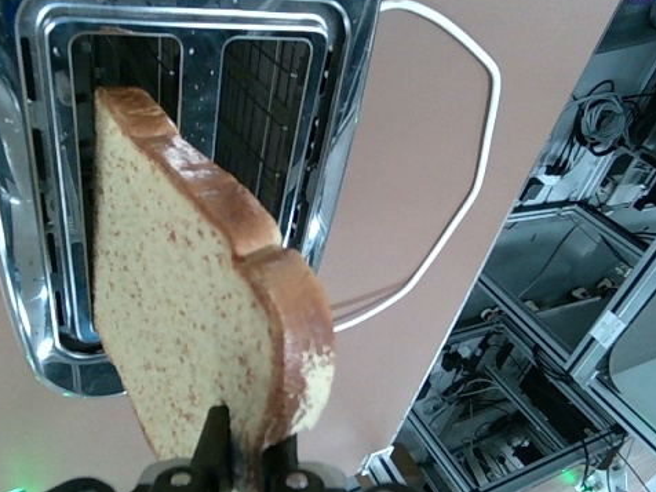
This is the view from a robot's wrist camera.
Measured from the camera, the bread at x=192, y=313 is 153 mm away.
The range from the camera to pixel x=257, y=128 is 258 mm.
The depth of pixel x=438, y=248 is 654 mm.
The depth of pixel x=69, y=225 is 202 mm.
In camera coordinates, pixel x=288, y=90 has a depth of 230 mm.
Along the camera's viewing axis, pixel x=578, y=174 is 1986 mm out.
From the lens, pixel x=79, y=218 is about 203 mm away.
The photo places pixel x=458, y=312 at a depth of 783 mm.
